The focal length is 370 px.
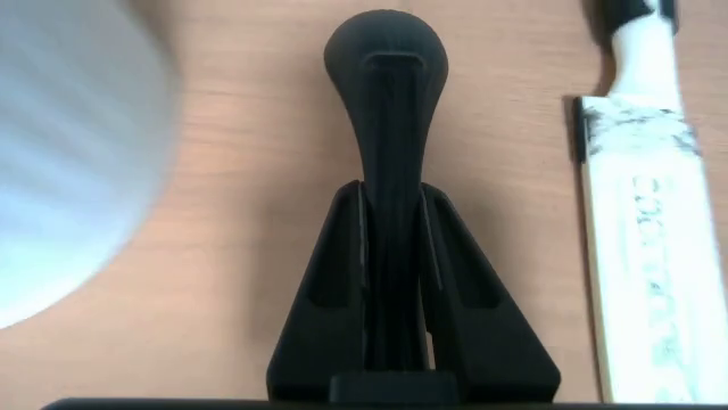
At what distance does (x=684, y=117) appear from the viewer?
0.727 ft

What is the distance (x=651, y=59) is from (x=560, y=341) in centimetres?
17.0

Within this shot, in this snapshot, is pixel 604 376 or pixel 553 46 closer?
pixel 604 376

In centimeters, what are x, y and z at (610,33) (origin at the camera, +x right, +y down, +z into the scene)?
(15.5, -10.6, 23.0)

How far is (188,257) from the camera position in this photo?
0.625ft

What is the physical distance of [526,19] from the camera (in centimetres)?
25.5

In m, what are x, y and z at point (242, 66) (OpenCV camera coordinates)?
(-0.075, -0.086, 0.235)

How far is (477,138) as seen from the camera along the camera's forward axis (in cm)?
21.8

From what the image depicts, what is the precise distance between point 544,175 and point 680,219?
66mm

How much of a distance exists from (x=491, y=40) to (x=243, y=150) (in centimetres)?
17.7

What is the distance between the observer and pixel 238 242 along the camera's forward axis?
19.5 centimetres

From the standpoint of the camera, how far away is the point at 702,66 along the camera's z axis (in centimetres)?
23.6

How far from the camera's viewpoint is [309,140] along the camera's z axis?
218 mm

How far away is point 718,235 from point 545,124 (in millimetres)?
104

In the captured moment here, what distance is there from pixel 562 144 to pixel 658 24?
88 mm

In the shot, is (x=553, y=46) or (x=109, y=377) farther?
(x=553, y=46)

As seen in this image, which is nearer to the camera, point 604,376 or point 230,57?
point 604,376

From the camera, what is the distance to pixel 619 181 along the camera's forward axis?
0.192m

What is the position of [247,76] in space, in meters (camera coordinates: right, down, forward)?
(-0.072, -0.079, 0.233)

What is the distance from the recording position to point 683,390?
16.1 centimetres

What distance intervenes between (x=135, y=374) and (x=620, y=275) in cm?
23.3
